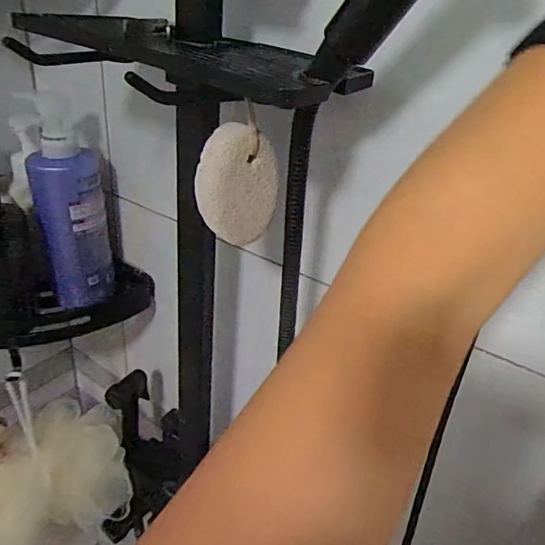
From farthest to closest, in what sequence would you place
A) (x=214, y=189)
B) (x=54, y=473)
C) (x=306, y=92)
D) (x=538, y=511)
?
(x=54, y=473)
(x=538, y=511)
(x=214, y=189)
(x=306, y=92)

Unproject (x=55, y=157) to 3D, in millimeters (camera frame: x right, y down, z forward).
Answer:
(-221, -122, 489)

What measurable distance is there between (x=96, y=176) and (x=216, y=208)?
26.5 cm

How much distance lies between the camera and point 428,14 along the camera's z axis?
0.899 feet

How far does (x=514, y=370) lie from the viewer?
35.4 centimetres

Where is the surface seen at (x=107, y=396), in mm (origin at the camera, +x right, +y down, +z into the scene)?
(-190, 140, 593)

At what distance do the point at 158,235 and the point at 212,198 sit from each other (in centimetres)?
31.7

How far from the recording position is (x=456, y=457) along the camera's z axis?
0.391 metres

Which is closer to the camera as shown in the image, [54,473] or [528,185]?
[528,185]

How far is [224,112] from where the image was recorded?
1.143 ft

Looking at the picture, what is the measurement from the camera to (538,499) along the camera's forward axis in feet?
1.231

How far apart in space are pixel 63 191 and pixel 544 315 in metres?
0.465

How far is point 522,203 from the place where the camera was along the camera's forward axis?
162mm

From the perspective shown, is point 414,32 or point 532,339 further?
point 532,339

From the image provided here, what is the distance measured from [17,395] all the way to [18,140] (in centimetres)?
27.8

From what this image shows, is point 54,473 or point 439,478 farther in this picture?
point 54,473

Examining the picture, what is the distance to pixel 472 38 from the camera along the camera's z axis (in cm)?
27.9

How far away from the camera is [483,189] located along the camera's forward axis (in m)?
0.159

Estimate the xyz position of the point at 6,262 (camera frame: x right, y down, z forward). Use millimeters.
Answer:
(-278, -16, 523)

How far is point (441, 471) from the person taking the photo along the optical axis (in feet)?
1.297

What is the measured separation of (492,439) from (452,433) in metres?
0.032

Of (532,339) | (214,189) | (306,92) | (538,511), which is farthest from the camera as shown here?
(538,511)

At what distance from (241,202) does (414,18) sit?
0.549ft
